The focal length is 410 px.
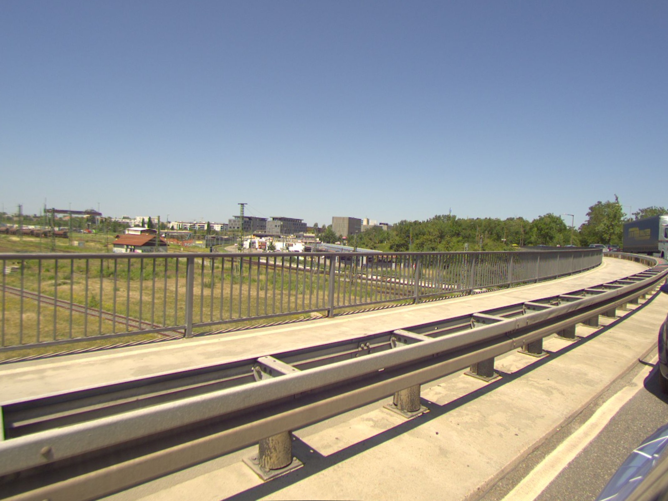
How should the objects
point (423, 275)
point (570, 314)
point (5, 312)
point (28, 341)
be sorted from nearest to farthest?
1. point (570, 314)
2. point (423, 275)
3. point (28, 341)
4. point (5, 312)

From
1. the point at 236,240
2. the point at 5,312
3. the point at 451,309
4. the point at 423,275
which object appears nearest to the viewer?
the point at 451,309

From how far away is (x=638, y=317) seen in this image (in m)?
8.06

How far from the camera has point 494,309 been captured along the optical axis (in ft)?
26.3

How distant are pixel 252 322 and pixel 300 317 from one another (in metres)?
5.91

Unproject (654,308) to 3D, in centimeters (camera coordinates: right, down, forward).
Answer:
(688, 120, 928)

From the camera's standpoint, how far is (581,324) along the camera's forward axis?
23.0 feet

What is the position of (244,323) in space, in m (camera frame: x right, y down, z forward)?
(-9.06, 7.11, 41.55)

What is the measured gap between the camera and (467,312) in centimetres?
752

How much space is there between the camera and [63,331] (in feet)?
115

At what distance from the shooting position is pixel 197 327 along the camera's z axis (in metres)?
39.5

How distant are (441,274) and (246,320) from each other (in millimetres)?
36282

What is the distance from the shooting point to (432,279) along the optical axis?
856cm

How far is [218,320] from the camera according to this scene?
42.1 m

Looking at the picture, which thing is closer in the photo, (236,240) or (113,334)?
(113,334)

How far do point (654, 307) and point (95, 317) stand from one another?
44470 millimetres

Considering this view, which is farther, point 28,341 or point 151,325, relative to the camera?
point 151,325

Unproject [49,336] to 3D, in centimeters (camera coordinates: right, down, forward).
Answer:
(-2357, 688, 3325)

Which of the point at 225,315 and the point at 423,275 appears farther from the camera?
the point at 225,315

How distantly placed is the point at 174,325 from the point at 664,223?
4504 centimetres

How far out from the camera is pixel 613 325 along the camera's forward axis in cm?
716

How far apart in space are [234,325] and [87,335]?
41.6 ft

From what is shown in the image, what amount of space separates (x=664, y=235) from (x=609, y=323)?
3764 centimetres
